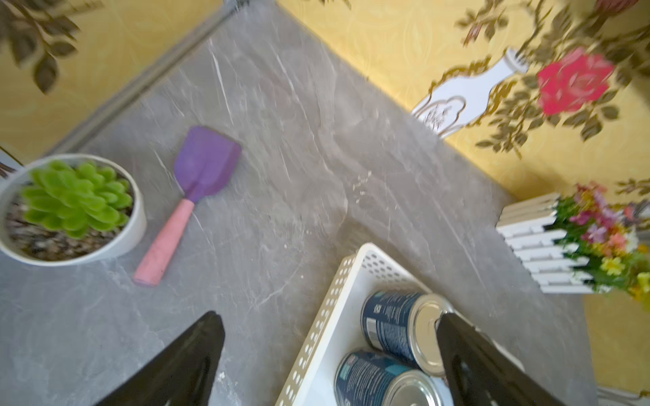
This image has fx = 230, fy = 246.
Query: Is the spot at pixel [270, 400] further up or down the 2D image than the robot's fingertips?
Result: down
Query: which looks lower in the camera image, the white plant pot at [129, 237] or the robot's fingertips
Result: the robot's fingertips
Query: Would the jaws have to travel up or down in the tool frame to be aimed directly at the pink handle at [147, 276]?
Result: down
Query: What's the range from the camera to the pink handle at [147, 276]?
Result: ~24.4 centimetres
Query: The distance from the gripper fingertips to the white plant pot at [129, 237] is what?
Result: ~23.3 centimetres
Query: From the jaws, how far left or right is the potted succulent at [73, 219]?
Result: 19.4 centimetres to the left
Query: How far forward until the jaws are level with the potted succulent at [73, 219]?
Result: ~8.6 centimetres
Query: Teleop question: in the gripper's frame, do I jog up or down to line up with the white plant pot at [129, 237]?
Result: down
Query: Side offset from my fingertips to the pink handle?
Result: 19.3 centimetres to the left
